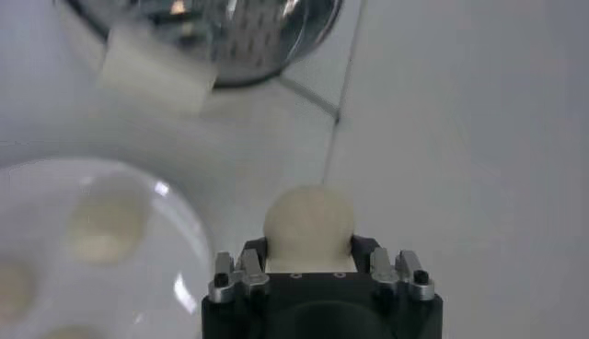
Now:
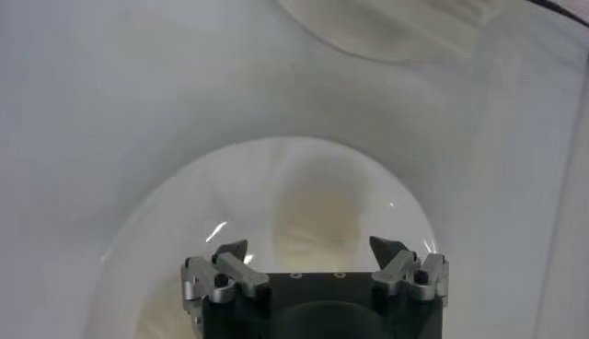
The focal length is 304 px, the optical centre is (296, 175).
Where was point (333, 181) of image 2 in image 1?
[125, 191]
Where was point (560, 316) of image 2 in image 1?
hidden
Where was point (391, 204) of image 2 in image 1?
[174, 212]
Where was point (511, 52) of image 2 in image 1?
[278, 112]
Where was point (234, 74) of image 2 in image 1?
[48, 110]
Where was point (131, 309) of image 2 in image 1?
out of view
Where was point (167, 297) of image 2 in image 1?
out of view
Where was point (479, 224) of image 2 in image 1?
[250, 226]
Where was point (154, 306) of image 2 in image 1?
out of view
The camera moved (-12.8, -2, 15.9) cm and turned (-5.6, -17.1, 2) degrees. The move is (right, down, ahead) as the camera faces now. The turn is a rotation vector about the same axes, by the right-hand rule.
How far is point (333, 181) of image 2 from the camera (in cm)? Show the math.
In image 1: (125, 191)
Lens distortion: small
With the camera's turn undone = (125, 191) rotated by (5.6, 17.1, -2) degrees = (230, 165)
Disparity in x = 230 - 333 = -103 px
Pixels from centre = 230 - 296 = -66 px
Depth = (focal length × move right - pixels from centre × move ahead) / disparity = (304 × (-12.8) - (-66) × 15.9) / (-103) = (-3891.2 - (-1049.4)) / (-103) = -2841.8 / (-103) = 27.6 cm
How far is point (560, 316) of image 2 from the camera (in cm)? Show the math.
In image 1: hidden, so can't triangulate
Estimated depth ≈ 36.8 cm
